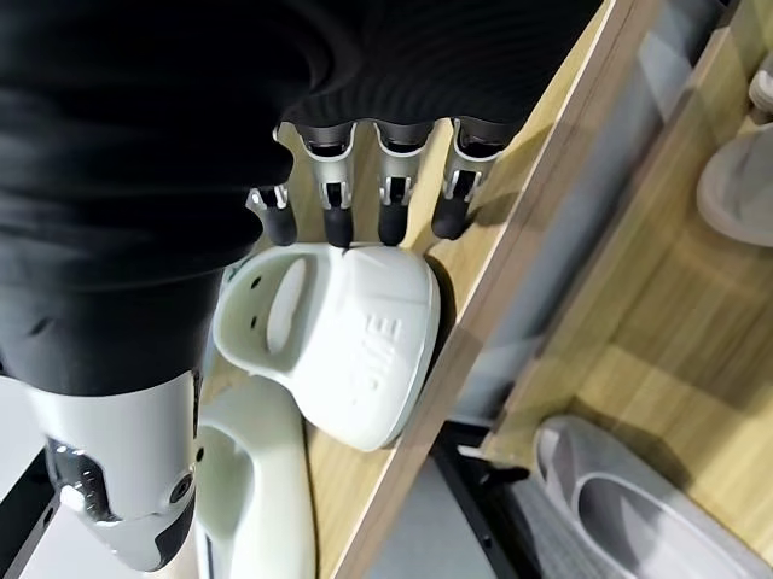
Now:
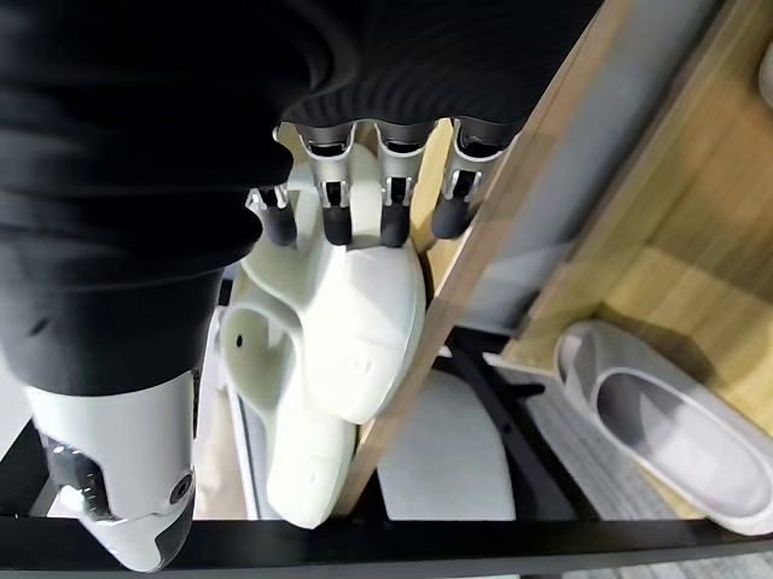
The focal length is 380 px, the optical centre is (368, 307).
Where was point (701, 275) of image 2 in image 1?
[664, 376]
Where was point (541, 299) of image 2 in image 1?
[516, 392]
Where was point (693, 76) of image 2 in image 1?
[637, 196]
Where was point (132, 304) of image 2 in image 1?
on the gripper
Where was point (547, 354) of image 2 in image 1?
[526, 448]
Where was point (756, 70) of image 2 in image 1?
[696, 190]
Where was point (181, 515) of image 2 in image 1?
on the gripper
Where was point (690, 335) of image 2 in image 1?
[662, 437]
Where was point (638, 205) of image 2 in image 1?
[598, 307]
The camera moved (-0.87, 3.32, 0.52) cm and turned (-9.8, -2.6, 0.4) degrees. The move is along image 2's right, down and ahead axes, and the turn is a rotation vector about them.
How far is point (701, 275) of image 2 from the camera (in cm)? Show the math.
Match in image 1: (664, 376)
Lens distortion: small
Without the rotation = (664, 376) rotated by (9.8, 2.6, -0.4) degrees = (688, 309)
Parallax in y = 309 - 275 = 34 px
Pixels from centre = 309 - 307 = 2 px
Depth = (focal length * move down - pixels from centre * move ahead) / parallax = (380 * 3.32 - 2 * 0.52) / 34 = (1261.6 - 1.04) / 34 = 1260.56 / 34 = 37.1 cm
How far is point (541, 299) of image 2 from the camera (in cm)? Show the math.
Match in image 1: (516, 392)
Lens distortion: small
Without the rotation = (516, 392) rotated by (9.8, 2.6, -0.4) degrees = (533, 326)
Parallax in y = 326 - 299 = 27 px
Pixels from centre = 326 - 307 = 19 px
Depth = (focal length * move down - pixels from centre * move ahead) / parallax = (380 * 3.32 - 19 * 0.52) / 27 = (1261.6 - 9.88) / 27 = 1251.72 / 27 = 46.4 cm
